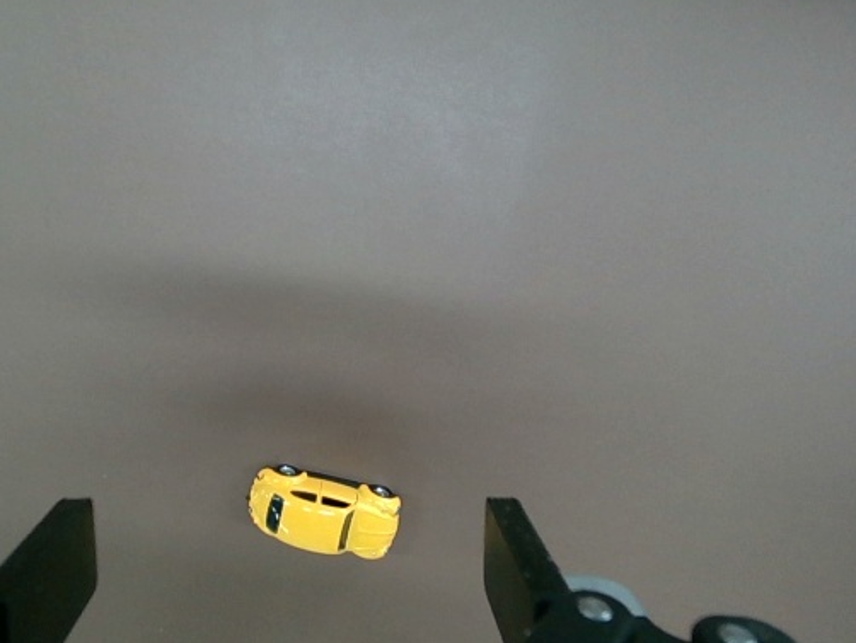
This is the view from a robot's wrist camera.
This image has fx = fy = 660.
the car seen at (324, 510) long side: 0.105 m
the car seen at (324, 510) est. width: 0.049 m
the car seen at (324, 510) depth: 0.440 m
